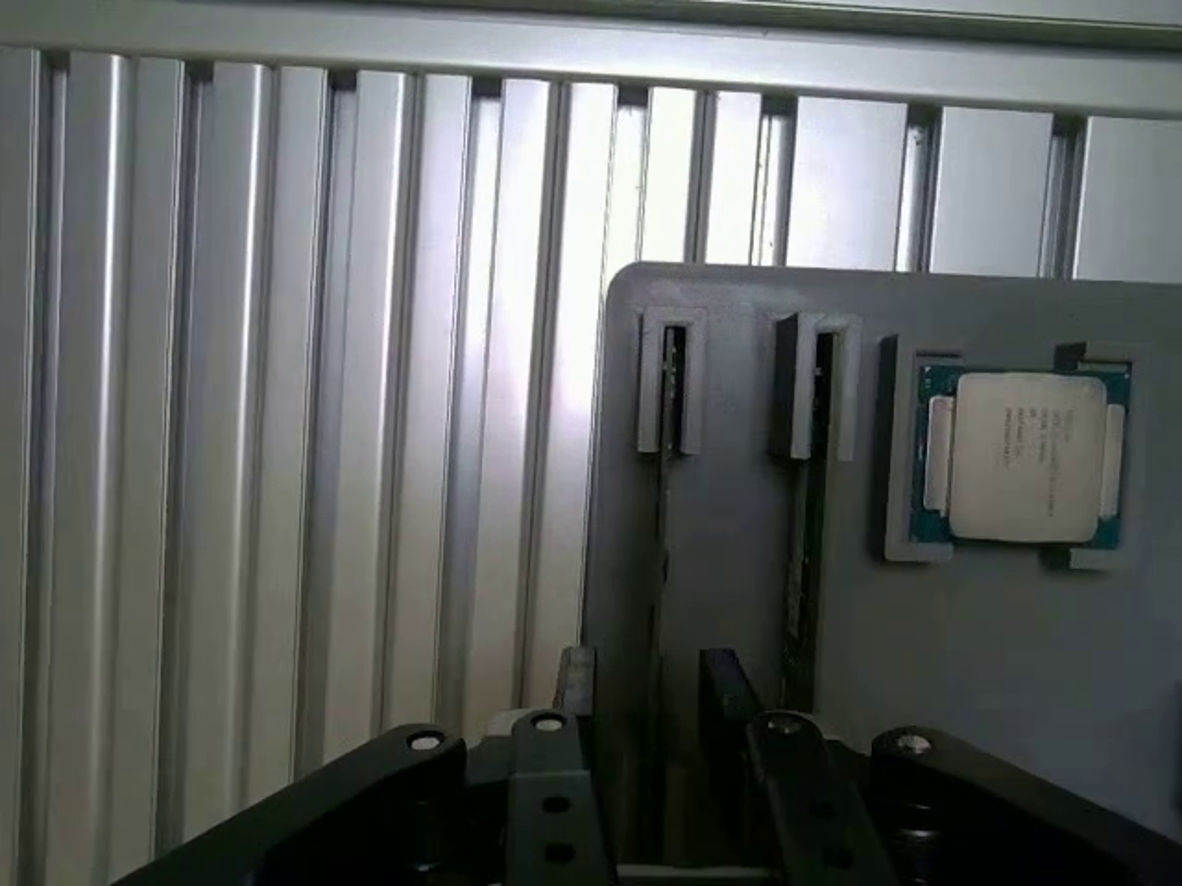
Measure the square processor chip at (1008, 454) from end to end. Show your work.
Physical span ≈ 5.1 cm
Edge pixels: (917, 451), (1120, 459)
Span in pixels = √((1120 - 917)² + (459 - 451)²) = 203 px
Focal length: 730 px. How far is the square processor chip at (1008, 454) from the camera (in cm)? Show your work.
Distance = focal length × physical span / span in pixels = 730 × 5.1 / 203 = 18.3 cm
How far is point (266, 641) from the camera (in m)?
0.20
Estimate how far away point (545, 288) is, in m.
0.20
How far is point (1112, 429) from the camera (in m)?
0.18
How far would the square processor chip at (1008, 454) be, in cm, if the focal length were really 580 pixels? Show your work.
Distance = focal length × physical span / span in pixels = 580 × 5.1 / 203 = 14.6 cm
